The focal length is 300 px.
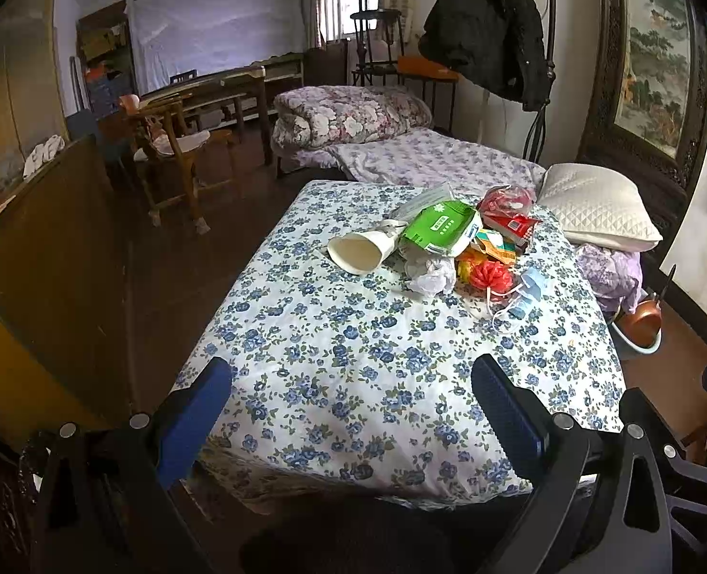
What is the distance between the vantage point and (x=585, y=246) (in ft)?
1.768

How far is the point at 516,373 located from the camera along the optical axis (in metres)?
0.254

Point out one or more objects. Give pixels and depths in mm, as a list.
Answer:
- blue face mask [526, 294]: 292 mm
- green packet [440, 229]: 307 mm
- worktop [352, 365]: 272 mm

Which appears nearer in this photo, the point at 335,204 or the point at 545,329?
the point at 545,329

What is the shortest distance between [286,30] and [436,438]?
376.9cm

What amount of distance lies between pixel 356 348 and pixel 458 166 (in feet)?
3.694

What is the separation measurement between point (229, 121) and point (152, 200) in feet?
6.707

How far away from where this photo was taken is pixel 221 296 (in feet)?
3.456

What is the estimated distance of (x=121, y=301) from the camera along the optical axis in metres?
0.899

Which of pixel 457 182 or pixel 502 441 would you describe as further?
pixel 457 182

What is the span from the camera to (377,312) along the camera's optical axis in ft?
1.047

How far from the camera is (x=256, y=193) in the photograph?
1644 millimetres

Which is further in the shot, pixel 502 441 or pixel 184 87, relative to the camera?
pixel 184 87

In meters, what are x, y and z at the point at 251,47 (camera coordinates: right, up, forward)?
(-1.115, 2.606, 2.294)

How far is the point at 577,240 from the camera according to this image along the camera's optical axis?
0.560 metres

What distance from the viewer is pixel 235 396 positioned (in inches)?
9.69

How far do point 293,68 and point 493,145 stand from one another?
8.856 ft

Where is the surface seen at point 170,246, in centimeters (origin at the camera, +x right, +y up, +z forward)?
(-92.0, 19.3, 127.3)
